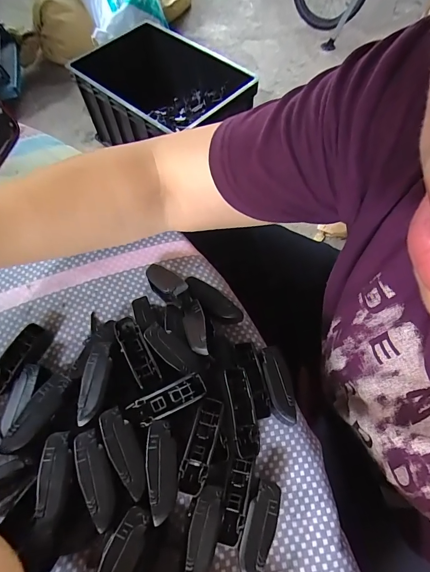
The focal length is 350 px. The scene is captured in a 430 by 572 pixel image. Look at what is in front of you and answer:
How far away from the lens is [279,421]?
0.241m

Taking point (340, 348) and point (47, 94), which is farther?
point (47, 94)

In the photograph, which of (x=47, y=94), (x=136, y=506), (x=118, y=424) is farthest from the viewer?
(x=47, y=94)

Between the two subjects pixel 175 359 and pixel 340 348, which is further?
pixel 340 348

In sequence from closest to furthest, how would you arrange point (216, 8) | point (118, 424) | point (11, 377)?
point (118, 424), point (11, 377), point (216, 8)

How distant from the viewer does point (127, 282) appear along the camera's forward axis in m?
0.302

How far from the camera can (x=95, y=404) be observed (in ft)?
0.722

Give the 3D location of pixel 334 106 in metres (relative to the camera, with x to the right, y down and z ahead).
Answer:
(0.071, -0.107, 0.211)

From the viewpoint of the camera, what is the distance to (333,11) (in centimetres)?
201.5

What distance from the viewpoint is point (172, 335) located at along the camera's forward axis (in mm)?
246

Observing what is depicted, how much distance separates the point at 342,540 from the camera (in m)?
0.207

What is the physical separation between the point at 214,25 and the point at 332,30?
0.682 meters

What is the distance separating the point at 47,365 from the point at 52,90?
2.021 m

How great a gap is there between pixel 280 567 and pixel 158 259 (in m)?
0.240

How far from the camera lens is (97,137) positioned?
1.662 metres

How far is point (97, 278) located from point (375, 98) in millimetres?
239

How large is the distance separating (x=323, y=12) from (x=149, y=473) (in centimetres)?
250.2

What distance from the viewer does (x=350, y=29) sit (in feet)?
6.700

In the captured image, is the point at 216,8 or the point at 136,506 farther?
the point at 216,8

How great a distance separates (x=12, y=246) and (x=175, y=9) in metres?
2.333

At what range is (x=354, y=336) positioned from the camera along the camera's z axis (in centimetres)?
28.3

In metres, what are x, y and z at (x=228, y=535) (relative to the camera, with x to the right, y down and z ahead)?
(0.008, 0.149, 0.201)

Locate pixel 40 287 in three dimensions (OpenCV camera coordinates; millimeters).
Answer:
(-149, 2, 302)
